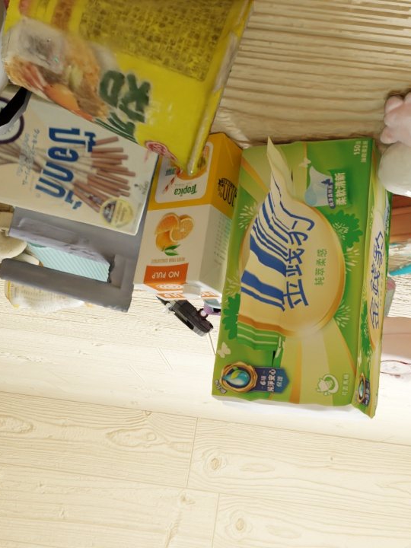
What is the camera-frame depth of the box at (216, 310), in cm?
81.1
